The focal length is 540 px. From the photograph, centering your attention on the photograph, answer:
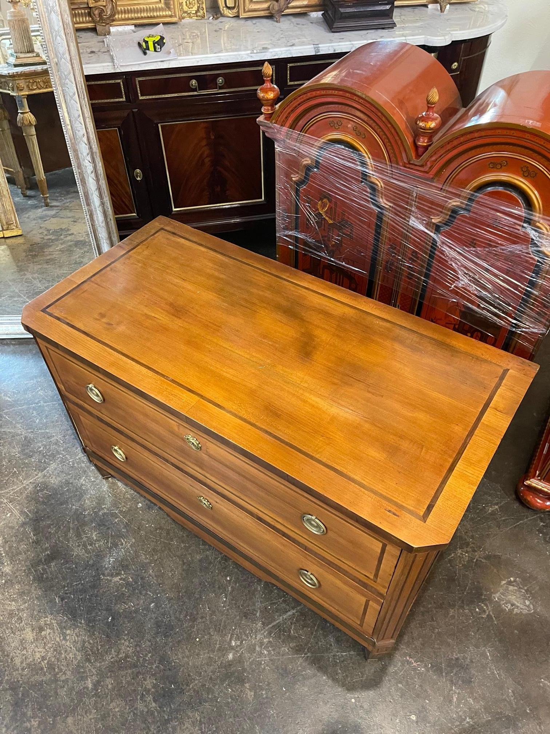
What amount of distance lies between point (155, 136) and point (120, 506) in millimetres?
1470

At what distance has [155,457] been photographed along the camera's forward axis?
1.51 meters

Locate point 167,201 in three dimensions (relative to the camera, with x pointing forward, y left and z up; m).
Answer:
(2.46, 0.48, 0.74)

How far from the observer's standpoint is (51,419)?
2.05 m

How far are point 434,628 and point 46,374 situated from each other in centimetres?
169

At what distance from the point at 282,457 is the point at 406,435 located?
27 cm

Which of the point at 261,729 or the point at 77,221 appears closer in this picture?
the point at 261,729

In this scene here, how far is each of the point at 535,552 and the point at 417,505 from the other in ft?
2.90

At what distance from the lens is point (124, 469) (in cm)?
172

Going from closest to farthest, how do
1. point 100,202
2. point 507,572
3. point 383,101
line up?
point 383,101, point 507,572, point 100,202

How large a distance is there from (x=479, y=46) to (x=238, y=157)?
42.8 inches

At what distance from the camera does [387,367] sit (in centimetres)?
128

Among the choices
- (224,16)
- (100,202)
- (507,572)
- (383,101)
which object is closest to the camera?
(383,101)

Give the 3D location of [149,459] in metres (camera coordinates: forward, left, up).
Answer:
(1.54, 0.35, -0.26)

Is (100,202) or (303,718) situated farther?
(100,202)

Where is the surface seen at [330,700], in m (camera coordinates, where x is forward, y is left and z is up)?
(1.40, -0.14, -0.86)

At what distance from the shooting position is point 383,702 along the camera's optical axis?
140cm

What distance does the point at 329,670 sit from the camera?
1451 mm

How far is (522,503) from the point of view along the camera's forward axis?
1781mm

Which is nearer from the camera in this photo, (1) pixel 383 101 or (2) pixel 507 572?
(1) pixel 383 101

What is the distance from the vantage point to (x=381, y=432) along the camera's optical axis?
1147 millimetres

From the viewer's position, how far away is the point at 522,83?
1308mm

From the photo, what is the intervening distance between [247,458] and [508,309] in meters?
0.78
